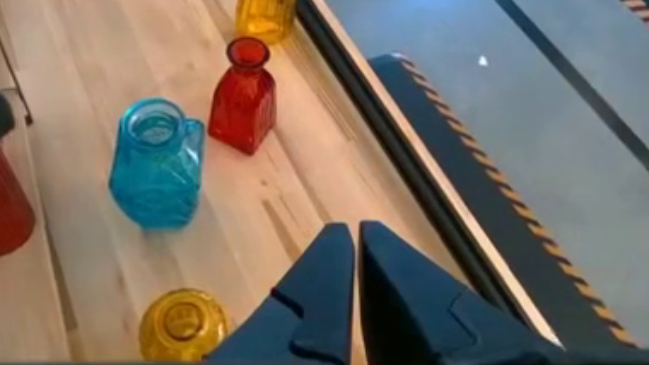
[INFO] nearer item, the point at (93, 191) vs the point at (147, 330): the point at (147, 330)
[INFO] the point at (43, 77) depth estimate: 54 centimetres
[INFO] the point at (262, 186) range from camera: 52 centimetres
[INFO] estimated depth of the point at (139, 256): 47 centimetres
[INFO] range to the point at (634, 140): 185 centimetres
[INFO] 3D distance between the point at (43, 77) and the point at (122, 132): 21 centimetres
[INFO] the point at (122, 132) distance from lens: 40 centimetres
